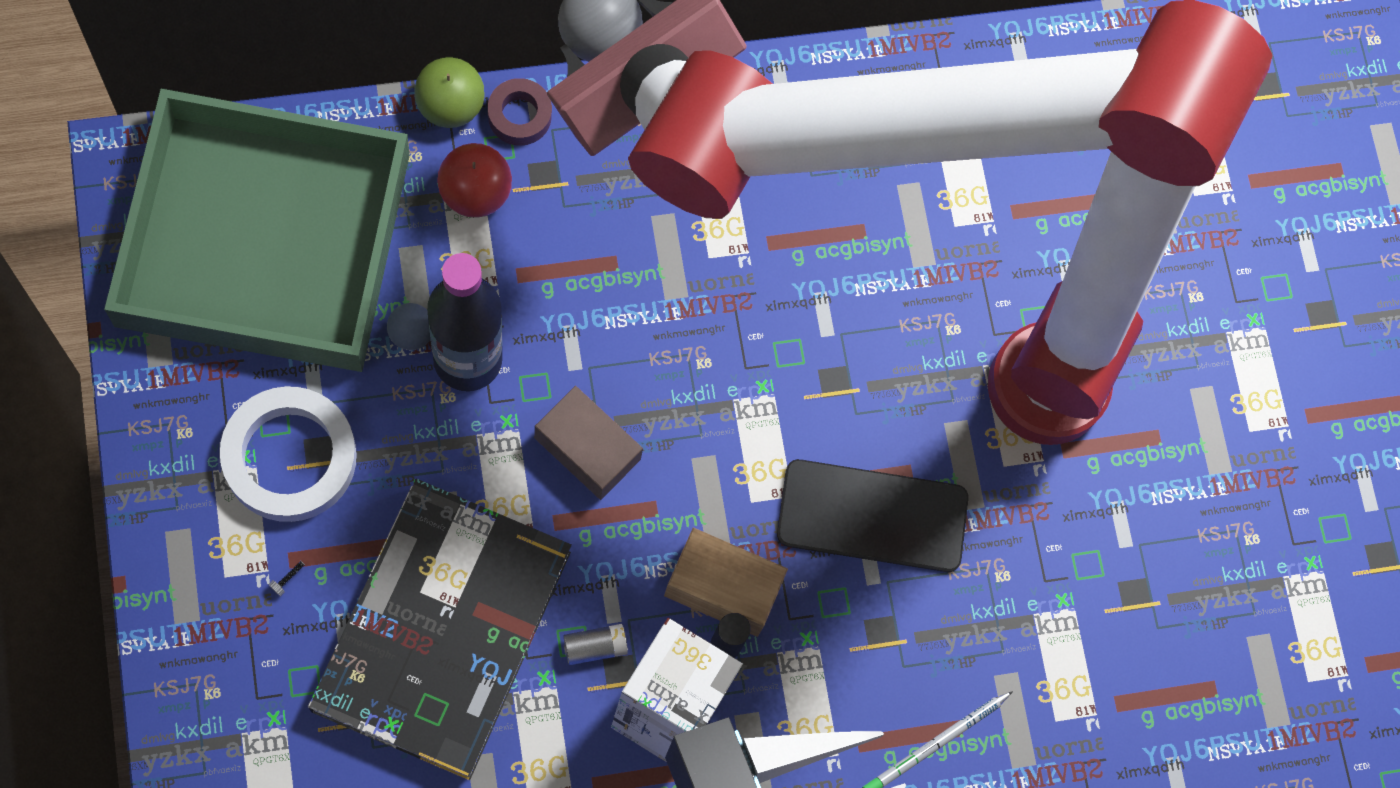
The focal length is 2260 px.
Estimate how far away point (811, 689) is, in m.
1.911
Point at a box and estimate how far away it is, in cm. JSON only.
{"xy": [673, 689], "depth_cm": 169.8}
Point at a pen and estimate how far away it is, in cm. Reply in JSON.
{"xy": [937, 742], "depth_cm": 161.0}
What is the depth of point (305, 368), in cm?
195.3
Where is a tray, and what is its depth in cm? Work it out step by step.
Position in the image: (259, 230)
Edge pixels: (131, 206), (387, 253)
Size in pixels = √((387 - 131)² + (253 - 206)²) = 260 px
Physical size ≈ 22.2 cm
Distance = focal length · physical size / size in pixels = 2260 · 22.2 / 260 = 193.0 cm
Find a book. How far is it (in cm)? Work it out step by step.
Position in the image: (441, 629)
Edge pixels: (388, 745), (492, 511)
Size in pixels = √((492 - 388)² + (745 - 511)²) = 256 px
Physical size ≈ 21.1 cm
Distance = focal length · physical size / size in pixels = 2260 · 21.1 / 256 = 186.3 cm
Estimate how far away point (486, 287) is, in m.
1.814
